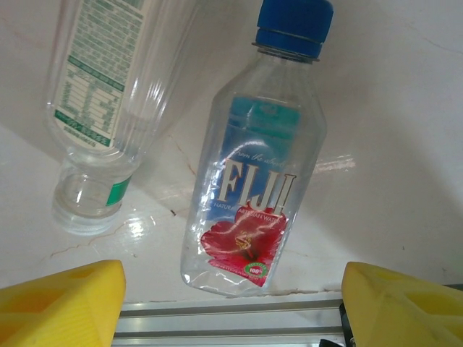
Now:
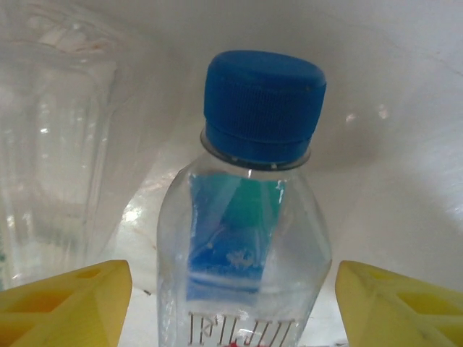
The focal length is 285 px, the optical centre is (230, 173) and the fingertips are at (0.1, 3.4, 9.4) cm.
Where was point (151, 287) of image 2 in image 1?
[178, 206]
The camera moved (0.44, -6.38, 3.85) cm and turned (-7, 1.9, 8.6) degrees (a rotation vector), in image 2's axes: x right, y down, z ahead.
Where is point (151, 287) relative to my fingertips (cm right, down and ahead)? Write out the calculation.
Same point in image 1: (178, 206)
Lens distortion: small
With the camera's turn undone = (178, 206) rotated by (7, -1.9, -8.6) degrees = (172, 179)
Parallax in y = 179 - 287 = -108 px
Pixels from centre = 179 - 173 = 6 px
Depth = (focal length * move down - pixels from centre * move ahead) / parallax = (285 * (-6.38) - 6 * 3.85) / (-108) = (-1818.3 - 23.1) / (-108) = -1841.4 / (-108) = 17.1 cm
Right of the camera = (x - centre x) * depth / focal length = (151 - 230) * 17.1 / 285 = -4.7 cm
Down from the camera = (y - centre y) * depth / focal length = (287 - 173) * 17.1 / 285 = 6.8 cm
Offset = (right, down, depth) - fingertips = (-4.7, 6.8, 17.1) - (0.1, 3.4, 9.4) = (-4.8, 3.4, 7.7) cm
Between the fingers? no
